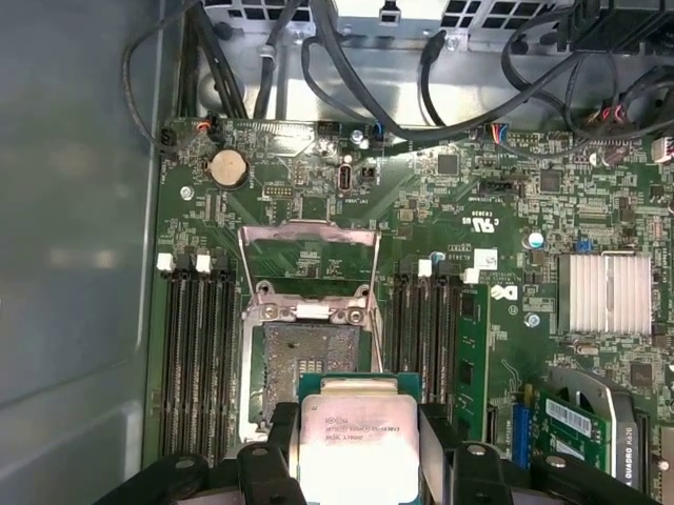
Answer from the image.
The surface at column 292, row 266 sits 23.2 centimetres from the camera.
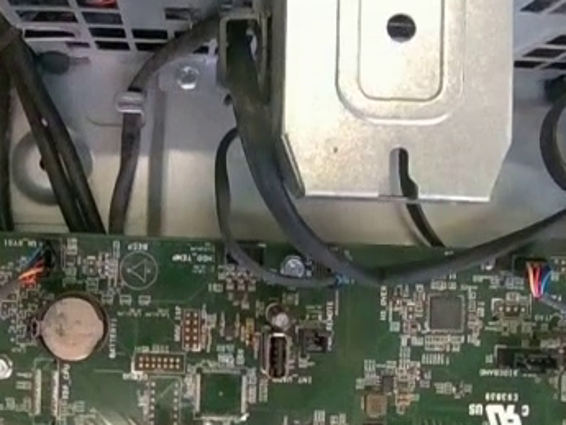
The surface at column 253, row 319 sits 21.4 centimetres from the camera.
